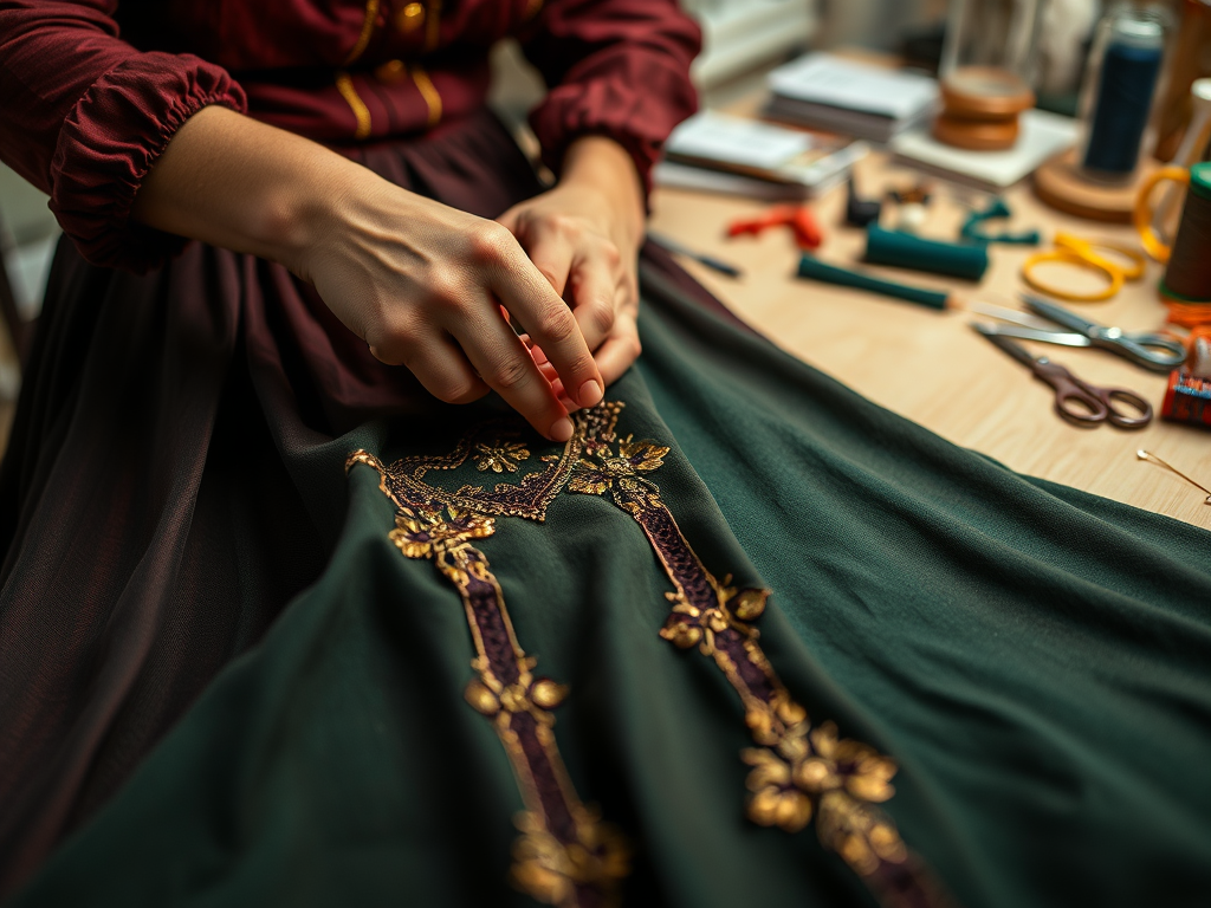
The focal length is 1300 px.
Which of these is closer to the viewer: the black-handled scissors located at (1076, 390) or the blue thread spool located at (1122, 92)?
The black-handled scissors.
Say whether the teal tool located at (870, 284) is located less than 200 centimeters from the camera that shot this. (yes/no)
Yes.
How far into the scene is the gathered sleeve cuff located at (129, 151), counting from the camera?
71.0 centimeters.
